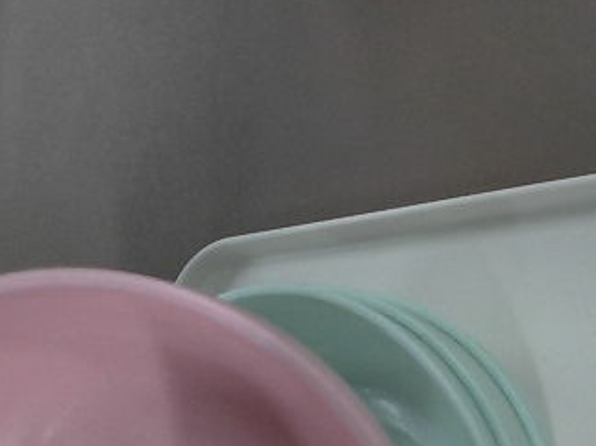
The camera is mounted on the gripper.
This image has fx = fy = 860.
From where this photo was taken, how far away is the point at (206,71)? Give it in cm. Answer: 38.5
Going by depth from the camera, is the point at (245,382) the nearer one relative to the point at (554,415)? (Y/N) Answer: Y
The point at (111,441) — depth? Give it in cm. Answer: 21.7
